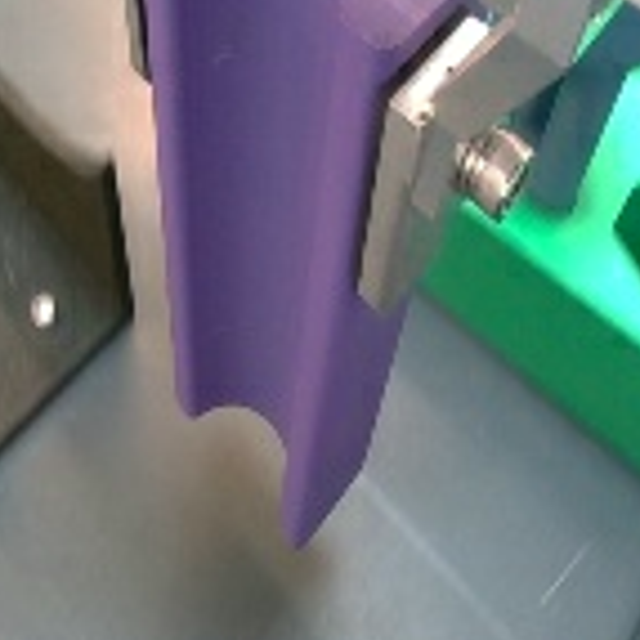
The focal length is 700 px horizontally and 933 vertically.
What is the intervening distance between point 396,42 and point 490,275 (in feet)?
0.666

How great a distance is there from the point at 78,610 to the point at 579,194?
23.0cm

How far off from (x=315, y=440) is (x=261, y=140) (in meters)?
0.057

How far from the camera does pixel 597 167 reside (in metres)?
0.303

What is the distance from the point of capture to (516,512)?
0.285m

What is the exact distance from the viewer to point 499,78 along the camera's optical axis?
0.318 feet

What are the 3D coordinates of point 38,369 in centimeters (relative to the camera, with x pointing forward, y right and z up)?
(28.1, -11.8, -1.5)

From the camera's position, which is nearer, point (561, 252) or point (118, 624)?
point (118, 624)

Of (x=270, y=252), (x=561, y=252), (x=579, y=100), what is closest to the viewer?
(x=270, y=252)

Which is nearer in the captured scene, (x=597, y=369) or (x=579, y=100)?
(x=579, y=100)

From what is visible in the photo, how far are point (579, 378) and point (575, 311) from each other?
26mm

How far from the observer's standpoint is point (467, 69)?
0.325ft

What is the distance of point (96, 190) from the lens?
0.835 feet

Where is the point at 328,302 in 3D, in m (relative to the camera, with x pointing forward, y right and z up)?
(0.140, 0.001, 0.003)

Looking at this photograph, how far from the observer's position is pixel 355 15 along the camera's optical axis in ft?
0.341

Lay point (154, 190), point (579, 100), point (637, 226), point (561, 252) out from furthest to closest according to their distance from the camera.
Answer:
point (154, 190) → point (637, 226) → point (561, 252) → point (579, 100)

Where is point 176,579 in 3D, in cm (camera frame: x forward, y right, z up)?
(25.8, -5.3, -7.2)

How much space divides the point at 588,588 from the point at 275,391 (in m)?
0.144

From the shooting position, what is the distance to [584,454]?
30.0 cm

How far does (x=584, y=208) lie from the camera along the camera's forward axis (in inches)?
11.47

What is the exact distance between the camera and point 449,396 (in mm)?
305

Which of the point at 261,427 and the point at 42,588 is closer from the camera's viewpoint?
the point at 42,588

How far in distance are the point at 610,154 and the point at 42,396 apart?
0.250 m
